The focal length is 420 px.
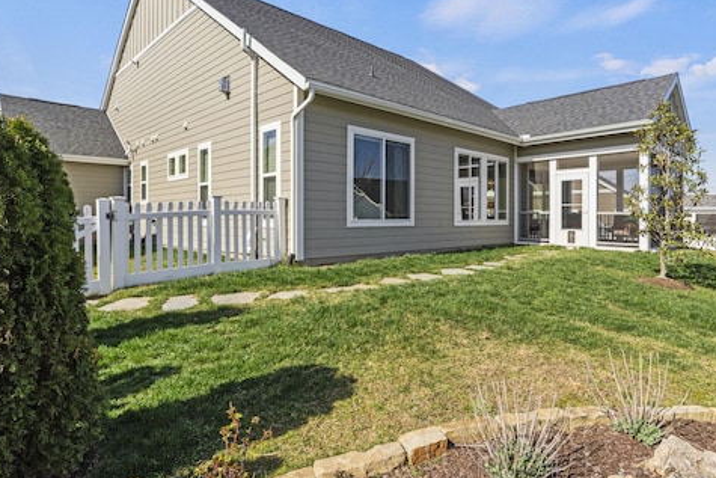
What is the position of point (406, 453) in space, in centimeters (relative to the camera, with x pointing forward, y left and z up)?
(218, -25, -107)

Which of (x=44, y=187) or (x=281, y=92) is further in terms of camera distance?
(x=281, y=92)

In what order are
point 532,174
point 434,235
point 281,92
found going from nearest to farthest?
1. point 281,92
2. point 434,235
3. point 532,174

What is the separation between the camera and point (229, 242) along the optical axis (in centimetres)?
695

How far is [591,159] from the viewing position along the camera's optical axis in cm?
1068

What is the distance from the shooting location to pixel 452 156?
32.2ft

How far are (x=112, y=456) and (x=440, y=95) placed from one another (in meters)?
10.7

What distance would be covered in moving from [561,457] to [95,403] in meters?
2.37

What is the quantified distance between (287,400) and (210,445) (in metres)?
0.55

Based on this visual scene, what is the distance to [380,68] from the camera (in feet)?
33.6

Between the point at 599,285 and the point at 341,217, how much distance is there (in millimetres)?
4449

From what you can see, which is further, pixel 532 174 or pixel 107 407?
pixel 532 174

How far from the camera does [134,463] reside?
2.26m

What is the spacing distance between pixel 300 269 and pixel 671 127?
7331 mm

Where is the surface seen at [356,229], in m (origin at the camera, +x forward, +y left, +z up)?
(8.08, 0.00, 0.20)

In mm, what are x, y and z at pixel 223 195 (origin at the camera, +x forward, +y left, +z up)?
(9077, 2827, 961)

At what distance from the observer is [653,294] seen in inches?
233

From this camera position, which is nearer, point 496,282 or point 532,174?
point 496,282

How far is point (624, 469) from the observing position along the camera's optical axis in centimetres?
201

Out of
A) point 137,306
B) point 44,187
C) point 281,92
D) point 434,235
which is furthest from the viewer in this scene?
point 434,235

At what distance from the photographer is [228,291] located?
564cm

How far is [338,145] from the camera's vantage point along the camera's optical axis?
7.65 m

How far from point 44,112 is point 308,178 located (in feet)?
40.0
